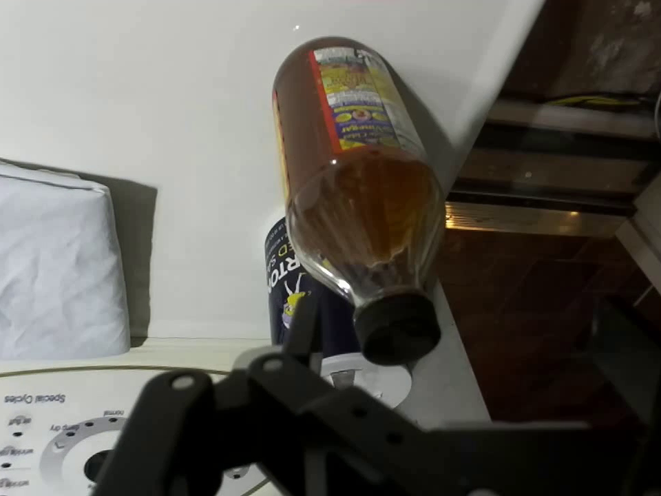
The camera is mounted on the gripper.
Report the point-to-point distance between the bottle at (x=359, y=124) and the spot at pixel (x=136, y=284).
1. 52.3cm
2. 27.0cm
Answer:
2
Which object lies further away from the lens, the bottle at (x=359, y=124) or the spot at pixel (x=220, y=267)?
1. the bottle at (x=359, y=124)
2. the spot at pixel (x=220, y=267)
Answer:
2
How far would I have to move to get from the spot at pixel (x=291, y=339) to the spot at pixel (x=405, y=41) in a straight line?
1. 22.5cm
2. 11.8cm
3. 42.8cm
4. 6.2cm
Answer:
1
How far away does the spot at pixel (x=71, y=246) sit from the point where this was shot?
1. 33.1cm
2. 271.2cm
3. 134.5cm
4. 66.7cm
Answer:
1
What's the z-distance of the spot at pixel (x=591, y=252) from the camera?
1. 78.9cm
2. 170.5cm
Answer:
2
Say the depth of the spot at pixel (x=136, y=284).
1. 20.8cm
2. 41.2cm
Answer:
2
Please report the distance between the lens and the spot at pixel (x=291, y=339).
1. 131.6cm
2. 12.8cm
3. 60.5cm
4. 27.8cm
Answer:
2
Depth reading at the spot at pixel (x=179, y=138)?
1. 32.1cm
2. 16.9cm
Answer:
1
